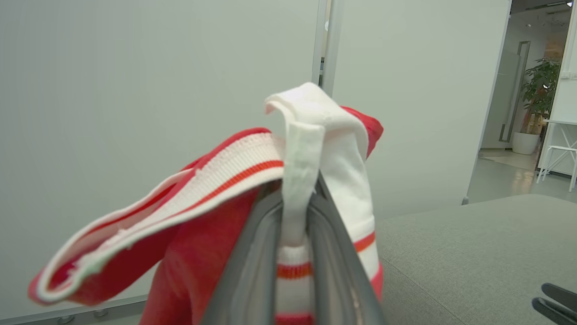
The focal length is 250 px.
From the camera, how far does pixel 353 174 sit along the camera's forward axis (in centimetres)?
11.2

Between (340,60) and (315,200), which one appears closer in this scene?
(315,200)

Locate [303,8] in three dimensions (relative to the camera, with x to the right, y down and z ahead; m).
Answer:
(0.045, -0.462, 0.739)

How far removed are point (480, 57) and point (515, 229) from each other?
33.34 inches

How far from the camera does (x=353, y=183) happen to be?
4.39 inches

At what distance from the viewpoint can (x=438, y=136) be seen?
112.5 centimetres

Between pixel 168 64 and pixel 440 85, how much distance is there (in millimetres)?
1052

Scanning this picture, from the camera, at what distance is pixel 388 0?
0.85 meters

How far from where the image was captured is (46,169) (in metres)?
0.57

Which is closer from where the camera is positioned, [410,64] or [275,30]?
[275,30]

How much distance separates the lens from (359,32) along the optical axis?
83.6 cm

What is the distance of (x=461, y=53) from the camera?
3.459 feet

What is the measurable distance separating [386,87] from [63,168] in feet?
3.39

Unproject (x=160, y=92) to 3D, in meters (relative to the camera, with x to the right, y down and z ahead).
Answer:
(-0.332, -0.183, 0.636)

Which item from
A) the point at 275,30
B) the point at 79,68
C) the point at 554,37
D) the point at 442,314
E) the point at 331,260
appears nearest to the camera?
the point at 331,260

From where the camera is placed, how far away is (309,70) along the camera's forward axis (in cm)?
79.6

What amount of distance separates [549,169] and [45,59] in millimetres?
4582

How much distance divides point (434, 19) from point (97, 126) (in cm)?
119.2

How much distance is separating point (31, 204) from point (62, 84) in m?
0.31

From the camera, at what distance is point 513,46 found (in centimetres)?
365.9

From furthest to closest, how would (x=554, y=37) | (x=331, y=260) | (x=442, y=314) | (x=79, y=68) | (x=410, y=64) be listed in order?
(x=554, y=37) → (x=410, y=64) → (x=79, y=68) → (x=442, y=314) → (x=331, y=260)

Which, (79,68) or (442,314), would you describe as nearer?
(442,314)

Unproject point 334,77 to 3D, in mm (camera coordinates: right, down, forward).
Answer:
(157, -287, 840)
